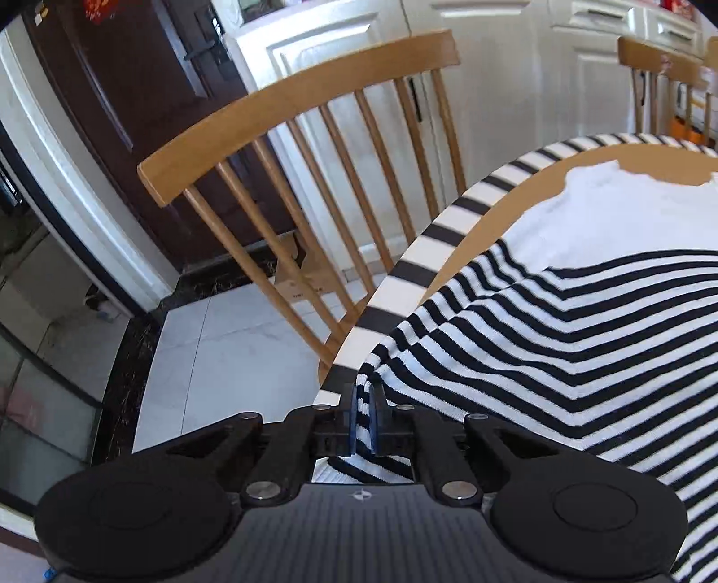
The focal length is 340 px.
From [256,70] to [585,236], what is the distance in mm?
863

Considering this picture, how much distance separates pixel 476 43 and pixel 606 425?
3.089 feet

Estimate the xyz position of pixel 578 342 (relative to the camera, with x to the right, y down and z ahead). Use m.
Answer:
(0.121, 0.016, 0.161)

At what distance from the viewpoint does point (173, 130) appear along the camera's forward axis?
3.864ft

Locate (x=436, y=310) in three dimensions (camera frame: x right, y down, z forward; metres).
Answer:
(0.045, -0.002, 0.199)

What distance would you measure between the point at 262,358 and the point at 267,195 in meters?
0.748

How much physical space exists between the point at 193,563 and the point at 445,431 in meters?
0.072

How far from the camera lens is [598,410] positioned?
0.135 metres

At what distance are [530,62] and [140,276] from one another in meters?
1.979

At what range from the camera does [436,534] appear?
48 mm

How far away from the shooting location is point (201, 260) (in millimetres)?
1733

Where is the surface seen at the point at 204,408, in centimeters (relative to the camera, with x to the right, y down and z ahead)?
(-60.3, 36.2, 115.1)

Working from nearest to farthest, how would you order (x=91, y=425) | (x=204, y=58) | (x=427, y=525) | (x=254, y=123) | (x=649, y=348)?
(x=427, y=525) → (x=649, y=348) → (x=254, y=123) → (x=204, y=58) → (x=91, y=425)

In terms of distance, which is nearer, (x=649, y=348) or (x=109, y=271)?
(x=649, y=348)

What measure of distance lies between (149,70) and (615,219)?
165.3 centimetres

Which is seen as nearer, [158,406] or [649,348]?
[649,348]

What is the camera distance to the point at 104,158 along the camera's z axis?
1192 mm

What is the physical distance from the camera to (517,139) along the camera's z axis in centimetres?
86.1

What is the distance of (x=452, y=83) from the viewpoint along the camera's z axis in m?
0.734

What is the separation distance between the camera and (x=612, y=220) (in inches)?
8.06

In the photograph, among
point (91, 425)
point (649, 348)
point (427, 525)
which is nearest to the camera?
point (427, 525)

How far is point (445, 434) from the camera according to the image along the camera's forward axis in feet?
0.281
